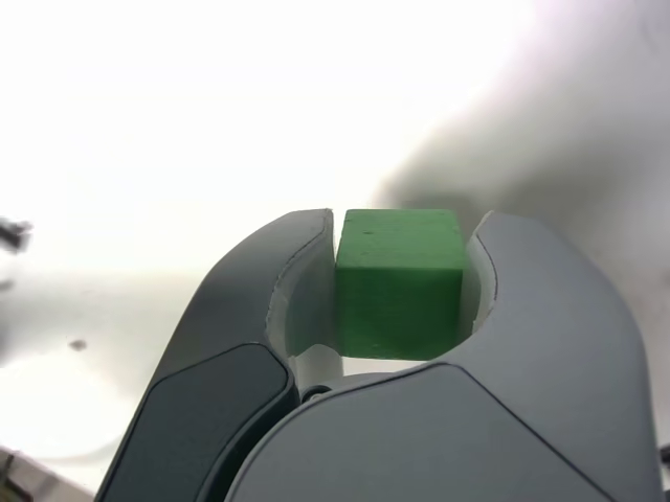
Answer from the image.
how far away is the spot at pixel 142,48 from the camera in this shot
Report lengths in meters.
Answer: 0.198 m
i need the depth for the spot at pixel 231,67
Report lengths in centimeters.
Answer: 19.5 cm
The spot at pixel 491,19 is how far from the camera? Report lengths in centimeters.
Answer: 16.7 cm
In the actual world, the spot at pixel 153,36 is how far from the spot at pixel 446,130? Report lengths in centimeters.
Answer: 14.7 cm
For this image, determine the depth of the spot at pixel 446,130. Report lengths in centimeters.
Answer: 19.1 cm
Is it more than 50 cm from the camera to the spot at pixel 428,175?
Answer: nope
